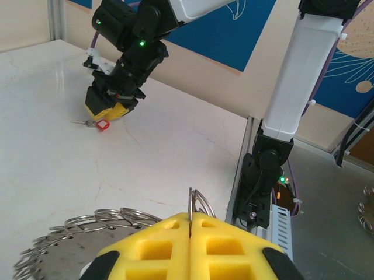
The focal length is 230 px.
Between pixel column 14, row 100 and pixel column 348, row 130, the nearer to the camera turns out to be pixel column 14, row 100.
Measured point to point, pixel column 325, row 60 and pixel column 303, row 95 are 6 centimetres apart.
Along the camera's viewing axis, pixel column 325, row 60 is 33 centimetres out.
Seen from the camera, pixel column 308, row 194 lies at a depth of 54 centimetres.
